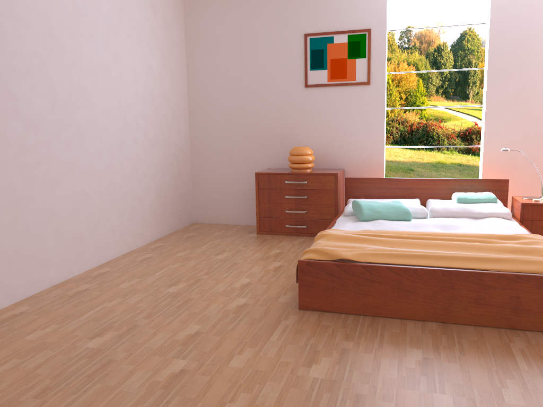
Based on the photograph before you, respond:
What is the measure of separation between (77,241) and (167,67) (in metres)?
2.07

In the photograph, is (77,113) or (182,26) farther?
(182,26)

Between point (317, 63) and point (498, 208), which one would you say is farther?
point (317, 63)

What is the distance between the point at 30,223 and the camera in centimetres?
304

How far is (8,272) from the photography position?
9.45ft

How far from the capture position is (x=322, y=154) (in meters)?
4.79

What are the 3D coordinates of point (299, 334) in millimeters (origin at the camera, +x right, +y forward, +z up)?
(143, 2411, -670)

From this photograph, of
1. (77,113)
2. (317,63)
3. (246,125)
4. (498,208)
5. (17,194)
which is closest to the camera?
(17,194)

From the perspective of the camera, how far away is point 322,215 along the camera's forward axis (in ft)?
14.7

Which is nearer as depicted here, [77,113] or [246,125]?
[77,113]

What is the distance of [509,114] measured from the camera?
4.25m

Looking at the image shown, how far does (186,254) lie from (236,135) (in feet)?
5.22

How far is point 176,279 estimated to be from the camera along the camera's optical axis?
3329 mm

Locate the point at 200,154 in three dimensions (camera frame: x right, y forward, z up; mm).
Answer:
(-779, 5172, 539)

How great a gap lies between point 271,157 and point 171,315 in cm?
258

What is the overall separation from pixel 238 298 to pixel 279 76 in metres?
2.66

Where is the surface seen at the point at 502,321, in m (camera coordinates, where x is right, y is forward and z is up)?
(1.19, 2.42, -0.61)

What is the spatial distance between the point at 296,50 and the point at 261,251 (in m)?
2.08

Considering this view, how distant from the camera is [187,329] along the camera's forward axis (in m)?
2.50

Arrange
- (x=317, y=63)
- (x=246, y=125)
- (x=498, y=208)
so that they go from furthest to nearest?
1. (x=246, y=125)
2. (x=317, y=63)
3. (x=498, y=208)

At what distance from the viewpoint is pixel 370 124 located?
4.61 meters

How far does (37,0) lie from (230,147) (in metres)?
2.39

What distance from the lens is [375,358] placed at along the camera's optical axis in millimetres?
2143
